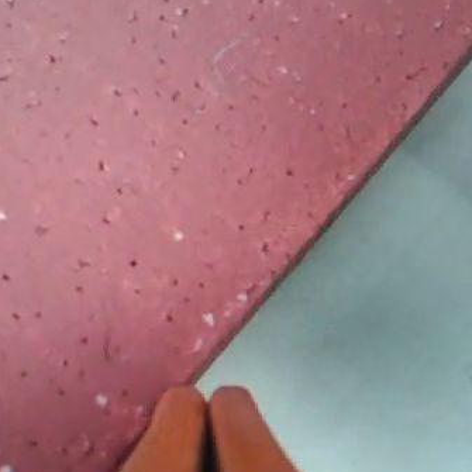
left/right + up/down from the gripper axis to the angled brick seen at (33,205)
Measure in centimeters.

left by 3.3 centimetres and up by 3.6 centimetres

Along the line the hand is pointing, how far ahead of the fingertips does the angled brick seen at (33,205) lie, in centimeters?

2.4 centimetres

